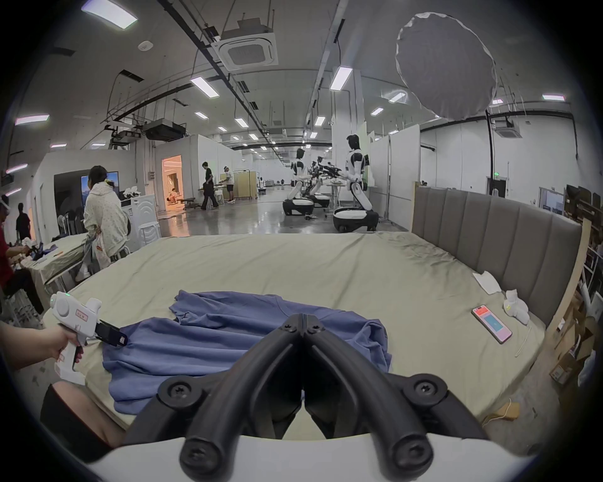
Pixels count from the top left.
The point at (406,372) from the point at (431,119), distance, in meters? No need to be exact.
~10.62m
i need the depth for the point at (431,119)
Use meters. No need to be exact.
~5.95m
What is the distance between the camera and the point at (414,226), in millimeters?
~1119mm
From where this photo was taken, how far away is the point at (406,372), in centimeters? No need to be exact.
~25cm
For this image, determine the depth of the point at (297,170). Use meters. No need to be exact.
~3.82m
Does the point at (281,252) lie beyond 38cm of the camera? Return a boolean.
True
